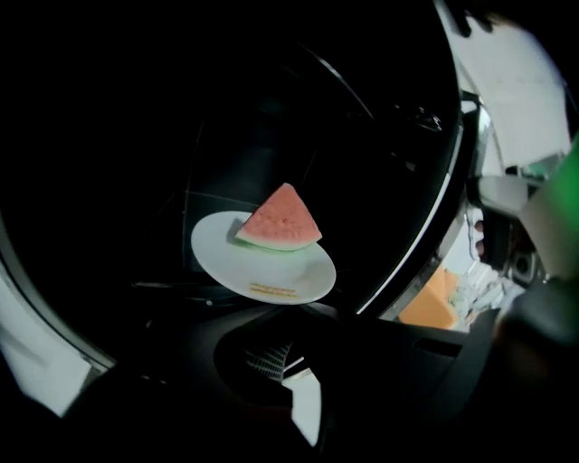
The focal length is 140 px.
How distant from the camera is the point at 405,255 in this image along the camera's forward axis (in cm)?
19.6

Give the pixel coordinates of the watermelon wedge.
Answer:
(280, 222)

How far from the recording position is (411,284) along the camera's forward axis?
189 mm

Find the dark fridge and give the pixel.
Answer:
[135,136]

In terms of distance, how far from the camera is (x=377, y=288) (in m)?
0.225

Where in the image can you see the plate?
(271, 274)

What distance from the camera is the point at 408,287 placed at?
0.191m

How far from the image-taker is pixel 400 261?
0.202 metres
